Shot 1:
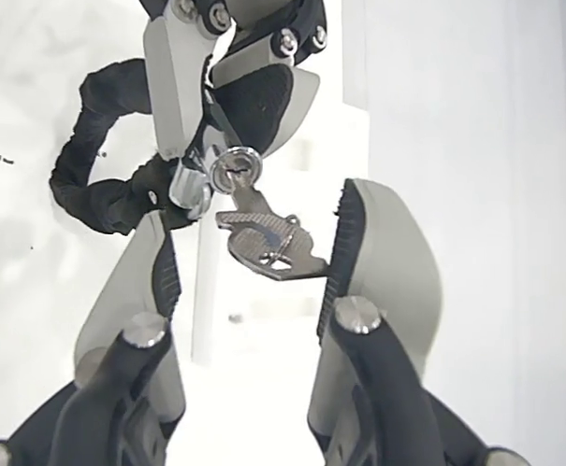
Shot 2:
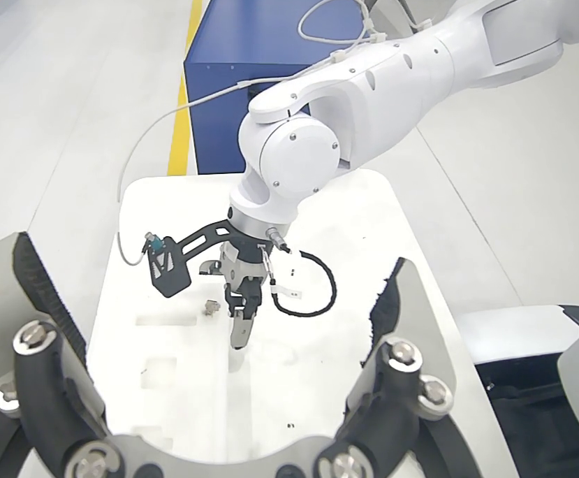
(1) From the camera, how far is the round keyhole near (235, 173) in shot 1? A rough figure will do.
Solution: 0.15m.
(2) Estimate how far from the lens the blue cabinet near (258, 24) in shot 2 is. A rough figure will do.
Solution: 0.82m.
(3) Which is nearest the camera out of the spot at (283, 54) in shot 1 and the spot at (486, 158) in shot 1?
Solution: The spot at (283, 54) in shot 1.
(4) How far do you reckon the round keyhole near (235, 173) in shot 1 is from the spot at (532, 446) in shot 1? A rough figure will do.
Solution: 2.40m.
